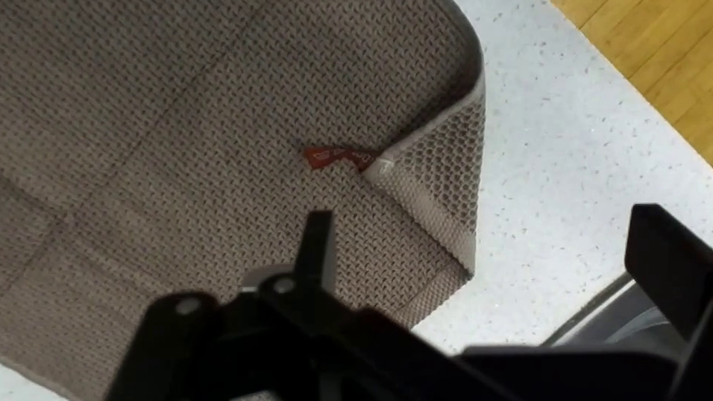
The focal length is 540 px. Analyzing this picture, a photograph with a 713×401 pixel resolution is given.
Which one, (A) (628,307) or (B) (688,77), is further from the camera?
(B) (688,77)

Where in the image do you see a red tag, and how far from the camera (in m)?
[333,154], 0.295 m

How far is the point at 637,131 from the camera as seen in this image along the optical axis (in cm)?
31.1

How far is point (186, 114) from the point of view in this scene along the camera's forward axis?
0.28m

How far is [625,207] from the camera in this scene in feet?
1.09

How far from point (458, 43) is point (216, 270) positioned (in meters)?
0.19

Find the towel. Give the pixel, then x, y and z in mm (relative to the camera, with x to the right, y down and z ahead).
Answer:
(158,92), at (-101, -55, 280)

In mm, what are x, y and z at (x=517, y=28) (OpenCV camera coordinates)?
(85, -91, 280)

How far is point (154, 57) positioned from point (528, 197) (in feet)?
0.73

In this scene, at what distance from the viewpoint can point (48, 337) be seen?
340mm

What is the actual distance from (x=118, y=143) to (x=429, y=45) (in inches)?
6.75

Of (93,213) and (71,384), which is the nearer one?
(93,213)

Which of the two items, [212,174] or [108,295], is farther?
[108,295]

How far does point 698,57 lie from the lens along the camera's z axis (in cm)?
118.3

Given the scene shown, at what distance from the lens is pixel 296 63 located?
0.914 feet

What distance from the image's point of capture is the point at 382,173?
0.993 feet

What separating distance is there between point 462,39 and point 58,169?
0.730 feet

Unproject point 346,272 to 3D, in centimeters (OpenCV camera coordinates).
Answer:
(-0.6, 4.4, 34.0)

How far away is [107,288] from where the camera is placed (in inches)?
12.97
